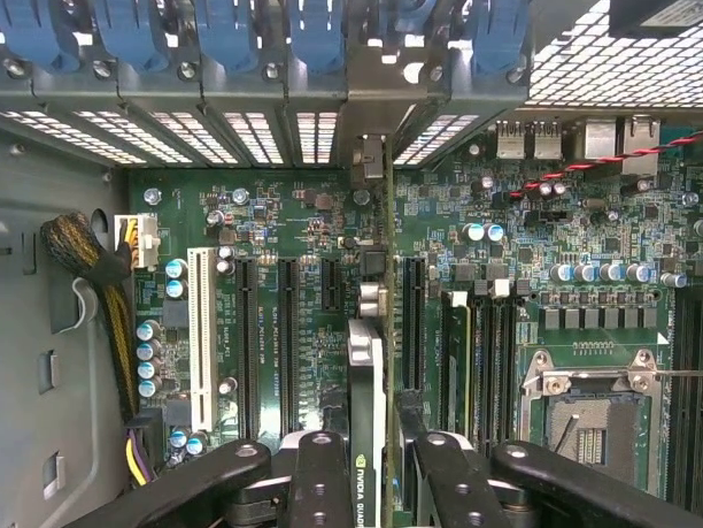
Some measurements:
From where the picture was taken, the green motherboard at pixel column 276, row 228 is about 0.220 meters away.
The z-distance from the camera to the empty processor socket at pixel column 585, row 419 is 0.234 meters.
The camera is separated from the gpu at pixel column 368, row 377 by 0.153 meters.
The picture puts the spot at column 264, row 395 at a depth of 0.222 meters.
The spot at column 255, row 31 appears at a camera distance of 0.104 meters.
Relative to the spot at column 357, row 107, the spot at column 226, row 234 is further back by 0.097 meters.
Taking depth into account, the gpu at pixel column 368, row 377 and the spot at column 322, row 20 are 0.107 meters apart.
